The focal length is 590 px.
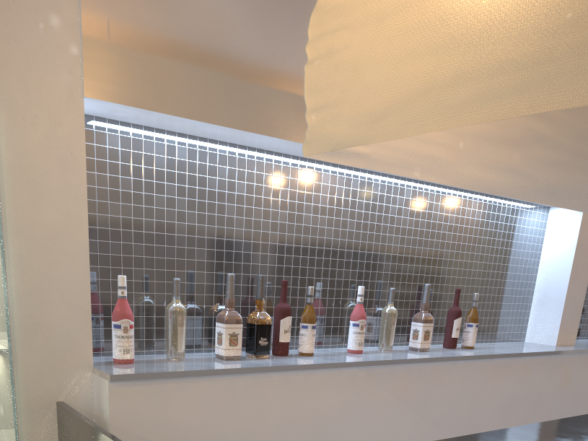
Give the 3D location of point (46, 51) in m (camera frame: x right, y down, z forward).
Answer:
(-0.41, -0.26, 1.16)

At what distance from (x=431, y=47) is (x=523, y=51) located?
9cm

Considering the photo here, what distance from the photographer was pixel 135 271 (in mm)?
1358

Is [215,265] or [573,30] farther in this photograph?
[215,265]

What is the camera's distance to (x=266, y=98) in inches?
56.1

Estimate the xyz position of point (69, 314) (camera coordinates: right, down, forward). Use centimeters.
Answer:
(-43, 17, 114)

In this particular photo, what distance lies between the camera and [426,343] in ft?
5.81

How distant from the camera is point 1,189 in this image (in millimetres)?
1091

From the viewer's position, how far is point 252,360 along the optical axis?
1377 millimetres

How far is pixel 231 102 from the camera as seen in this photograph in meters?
1.37

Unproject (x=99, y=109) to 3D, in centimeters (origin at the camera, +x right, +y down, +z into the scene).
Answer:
(-37, -19, 127)

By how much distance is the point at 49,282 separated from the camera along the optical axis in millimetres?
1124

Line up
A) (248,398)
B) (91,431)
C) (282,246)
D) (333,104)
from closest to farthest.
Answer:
1. (333,104)
2. (91,431)
3. (248,398)
4. (282,246)

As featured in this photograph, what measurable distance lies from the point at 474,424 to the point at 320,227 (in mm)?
769

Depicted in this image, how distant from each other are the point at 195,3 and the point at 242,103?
0.18 metres

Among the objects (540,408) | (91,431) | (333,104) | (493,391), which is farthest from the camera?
(540,408)

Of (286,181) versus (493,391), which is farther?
(493,391)

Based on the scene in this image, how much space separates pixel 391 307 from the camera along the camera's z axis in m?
1.72

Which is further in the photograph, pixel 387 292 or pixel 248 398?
pixel 387 292

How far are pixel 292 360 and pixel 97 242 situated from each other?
50cm

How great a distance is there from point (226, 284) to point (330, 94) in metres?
0.86

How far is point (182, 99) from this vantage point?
51.4 inches

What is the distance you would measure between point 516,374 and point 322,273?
29.7 inches
